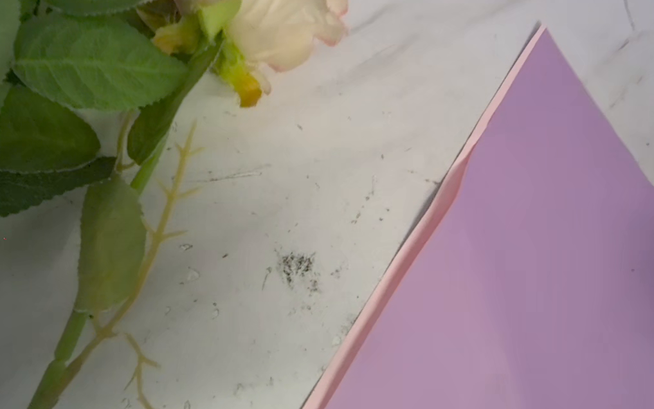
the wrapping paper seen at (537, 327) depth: 26.0 cm
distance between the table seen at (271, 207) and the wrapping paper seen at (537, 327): 17.8 cm
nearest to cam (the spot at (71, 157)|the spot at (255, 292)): The spot at (71, 157)
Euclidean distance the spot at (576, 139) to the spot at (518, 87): 6.7 cm
